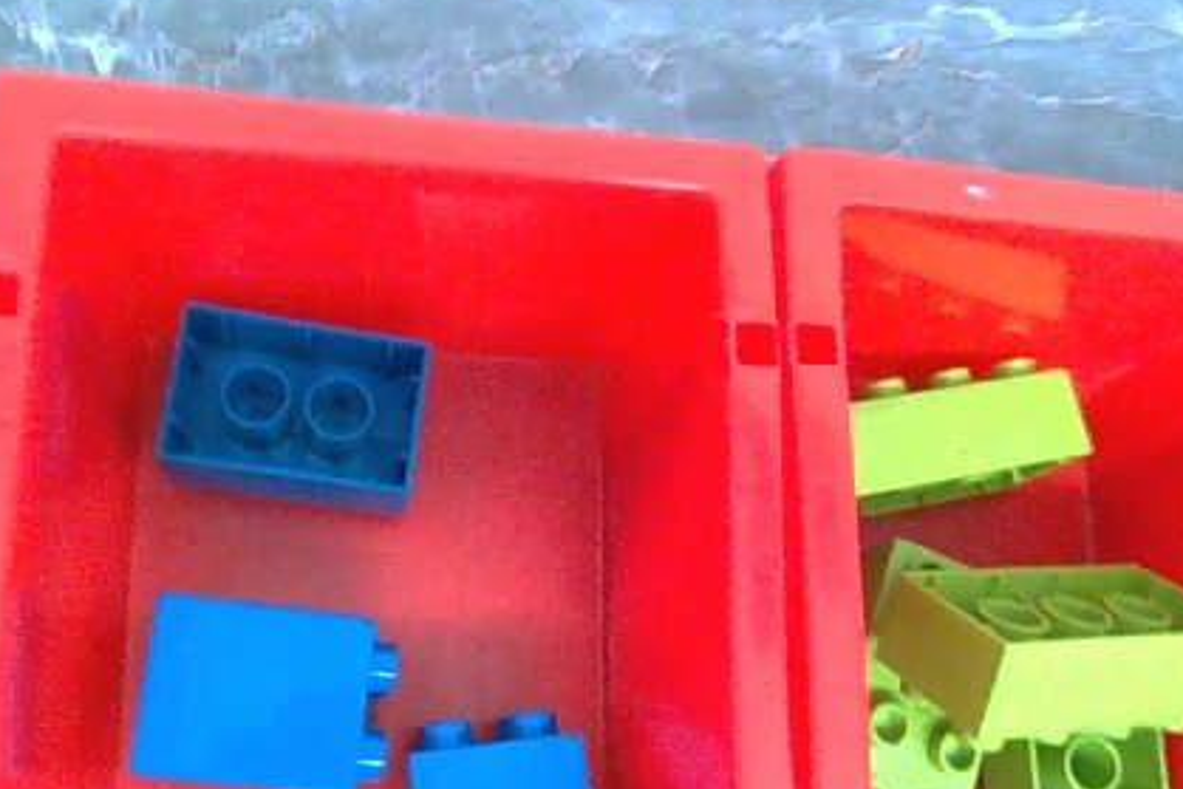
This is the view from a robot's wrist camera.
Can you estimate how wide the small chunky blue plastic brick near x=256, y=699 actually is, in cm?
Answer:
~3.7cm.
What's your best estimate of how long the blue lego near x=292, y=411 is, in cm?
Answer:
~4.8cm.
I need the width of the blue lego near x=292, y=411. Report lengths in cm.
Answer:
~3.4cm.
Which one is more in the foreground, the small chunky blue plastic brick near x=256, y=699 or the red tray near x=581, y=561?
Answer:
The small chunky blue plastic brick.
How far does the blue lego near x=292, y=411 lie from the point of view of this shot, in cm?
Answer:
~21.9cm.
